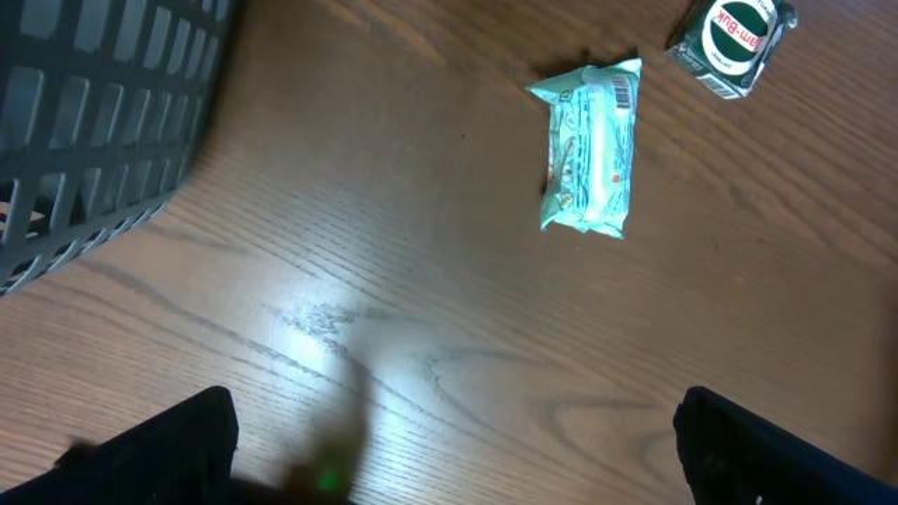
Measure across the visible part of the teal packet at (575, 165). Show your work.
Real size ≈ 10.6 cm
Endpoints: (570, 225), (585, 67)
Apparent size = √((585 - 570)² + (225 - 67)²) = 159 px
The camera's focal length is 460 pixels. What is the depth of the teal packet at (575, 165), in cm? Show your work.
Distance = focal length × real size / apparent size = 460 × 10.6 / 159 = 30.7 cm
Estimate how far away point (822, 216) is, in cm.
36.9
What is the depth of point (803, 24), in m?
0.334
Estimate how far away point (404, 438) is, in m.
0.384
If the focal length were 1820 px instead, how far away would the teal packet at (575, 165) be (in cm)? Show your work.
Distance = focal length × real size / apparent size = 1820 × 10.6 / 159 = 121.3 cm
